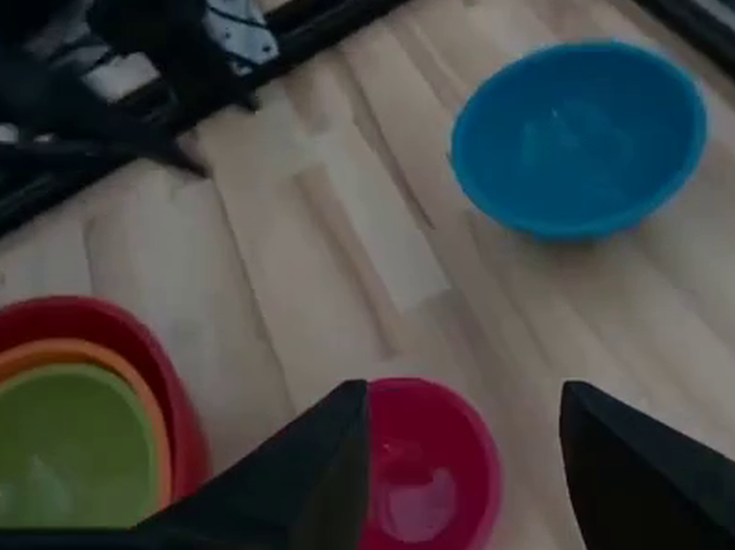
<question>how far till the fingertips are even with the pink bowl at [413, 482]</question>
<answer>Roughly 20.2cm</answer>
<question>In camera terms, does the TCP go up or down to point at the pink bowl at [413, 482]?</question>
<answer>Down</answer>
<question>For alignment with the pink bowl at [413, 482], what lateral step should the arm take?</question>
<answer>Left: 0.5cm</answer>
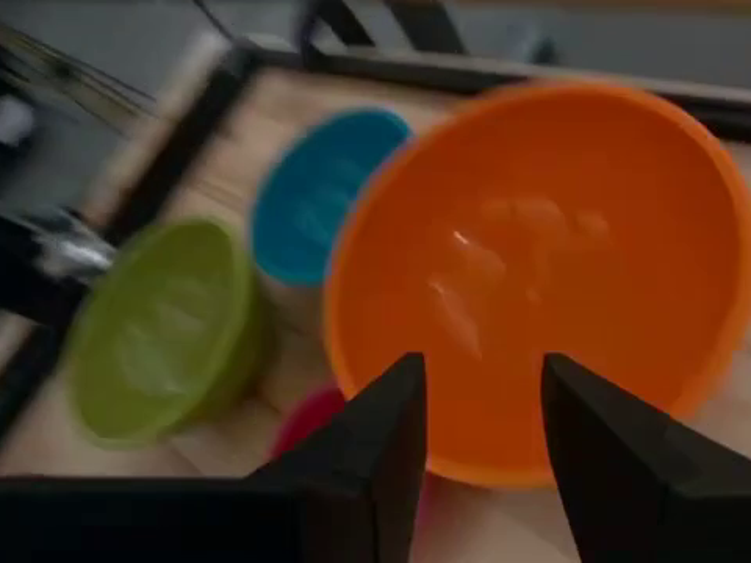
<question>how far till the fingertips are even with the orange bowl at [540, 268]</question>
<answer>Roughly 20.3cm</answer>
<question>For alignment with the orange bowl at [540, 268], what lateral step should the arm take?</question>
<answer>Right: 5.7cm</answer>
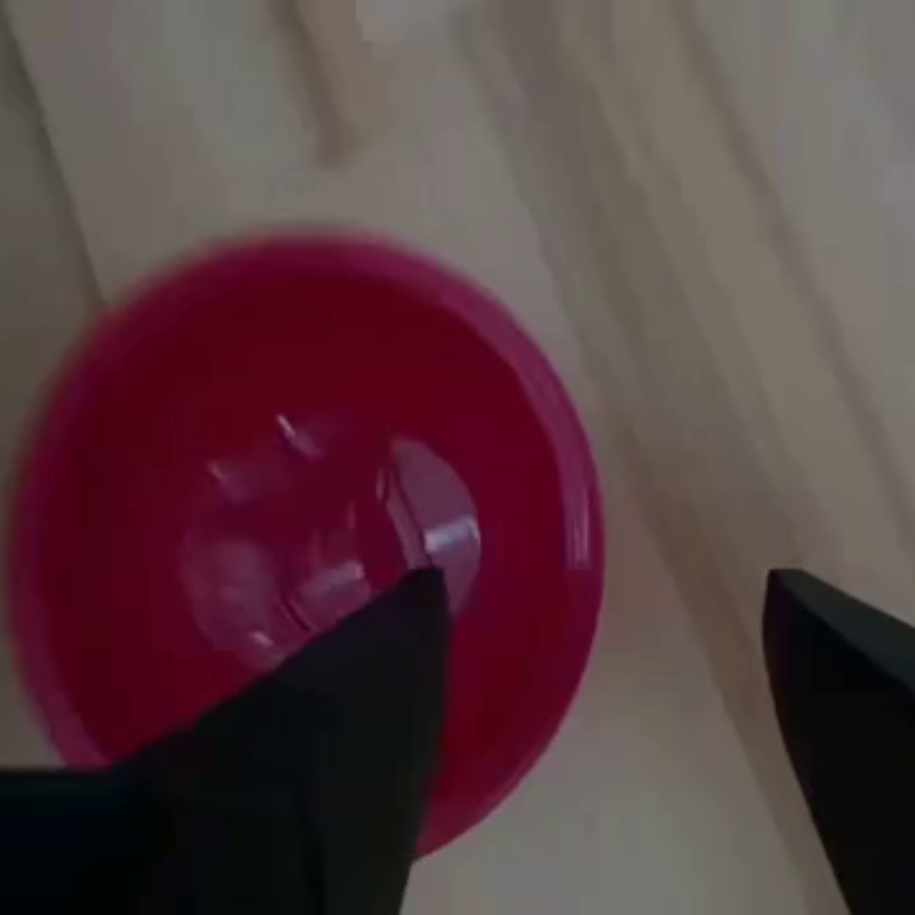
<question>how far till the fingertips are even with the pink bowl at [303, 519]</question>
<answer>Roughly 7.6cm</answer>
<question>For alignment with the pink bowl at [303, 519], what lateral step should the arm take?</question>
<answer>Left: 6.1cm</answer>
